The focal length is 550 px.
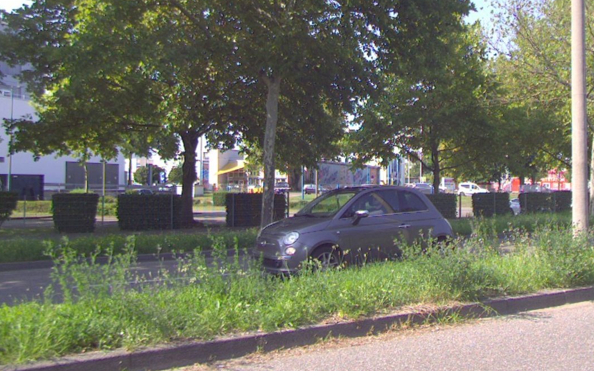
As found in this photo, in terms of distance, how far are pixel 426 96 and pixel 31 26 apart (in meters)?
17.5

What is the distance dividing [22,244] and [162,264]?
2.98m

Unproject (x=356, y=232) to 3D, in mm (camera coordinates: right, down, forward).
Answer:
(942, 700, 8560)

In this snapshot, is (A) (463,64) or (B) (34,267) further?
(A) (463,64)

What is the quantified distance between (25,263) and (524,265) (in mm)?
9111

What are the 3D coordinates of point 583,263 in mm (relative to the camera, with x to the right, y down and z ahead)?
(3777, 990, 7134)

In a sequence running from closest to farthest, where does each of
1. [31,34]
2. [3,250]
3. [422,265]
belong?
[422,265] → [3,250] → [31,34]

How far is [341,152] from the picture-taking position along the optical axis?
34.2 m

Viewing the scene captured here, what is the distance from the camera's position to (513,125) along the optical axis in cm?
3189

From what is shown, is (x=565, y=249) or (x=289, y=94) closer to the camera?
(x=565, y=249)

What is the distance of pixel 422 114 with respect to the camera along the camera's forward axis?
1114 inches

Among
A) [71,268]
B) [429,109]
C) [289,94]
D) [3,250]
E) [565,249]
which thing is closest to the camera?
[565,249]

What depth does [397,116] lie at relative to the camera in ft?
92.5

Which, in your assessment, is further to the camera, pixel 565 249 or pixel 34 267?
pixel 34 267

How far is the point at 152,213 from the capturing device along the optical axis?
853 inches

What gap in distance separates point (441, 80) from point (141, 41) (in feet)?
60.0

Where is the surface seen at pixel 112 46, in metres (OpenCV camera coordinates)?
(-4.93, -3.59, 15.07)

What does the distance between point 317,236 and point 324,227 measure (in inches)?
7.0

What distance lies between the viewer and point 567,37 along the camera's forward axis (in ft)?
26.6

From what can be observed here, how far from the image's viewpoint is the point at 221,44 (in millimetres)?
14674

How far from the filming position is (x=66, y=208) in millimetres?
20268

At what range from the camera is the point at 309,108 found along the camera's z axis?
22.8m

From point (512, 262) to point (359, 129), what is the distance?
24.5m
